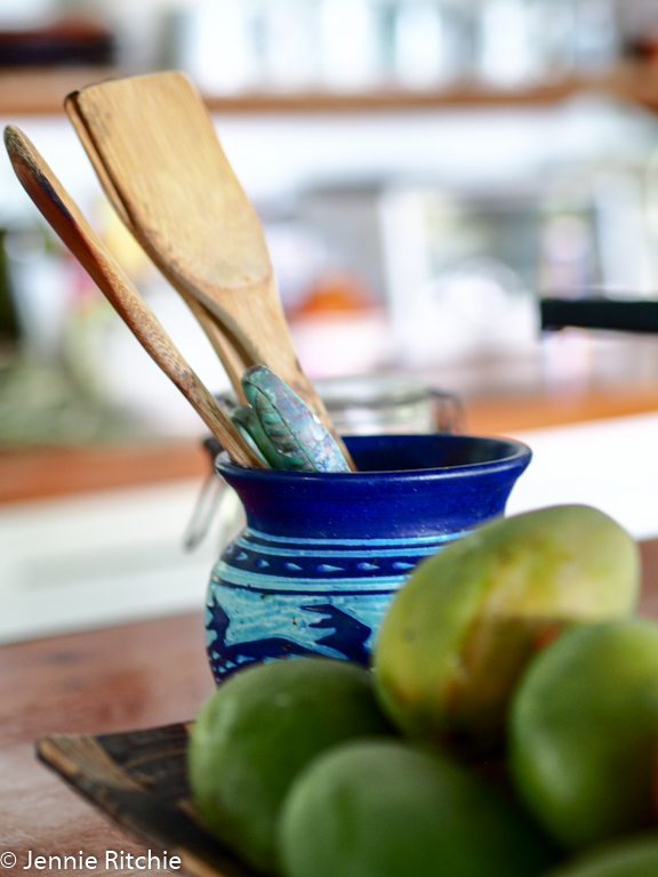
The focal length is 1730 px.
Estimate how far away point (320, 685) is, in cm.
55.4
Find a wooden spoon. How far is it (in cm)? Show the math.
Pixel: (190, 211)
Edge pixels: (111, 81), (351, 461)
Apparent size = sqrt((351 - 111)**2 + (461 - 81)**2) = 449 px
Physical size ~ 21.0 cm
Distance = focal length * physical size / apparent size = 1730 * 21.0 / 449 = 80.9 cm
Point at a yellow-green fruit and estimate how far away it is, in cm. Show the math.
Pixel: (496, 616)
Edge pixels: (386, 709), (610, 520)
Apparent size = sqrt((610 - 386)**2 + (709 - 520)**2) = 293 px
Physical size ~ 9.2 cm
Distance = focal length * physical size / apparent size = 1730 * 9.2 / 293 = 54.3 cm
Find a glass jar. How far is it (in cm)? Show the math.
Pixel: (347, 419)
Edge pixels: (185, 536), (432, 387)
Apparent size = sqrt((432 - 185)**2 + (536 - 387)**2) = 288 px
Physical size ~ 16.3 cm
Distance = focal length * physical size / apparent size = 1730 * 16.3 / 288 = 97.9 cm
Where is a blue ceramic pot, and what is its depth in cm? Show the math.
Pixel: (345, 542)
Edge pixels: (208, 632), (519, 442)
Apparent size = sqrt((519 - 208)**2 + (632 - 442)**2) = 364 px
Physical size ~ 14.0 cm
Distance = focal length * physical size / apparent size = 1730 * 14.0 / 364 = 66.5 cm
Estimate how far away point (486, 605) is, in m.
0.539
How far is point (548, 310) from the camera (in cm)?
91.2
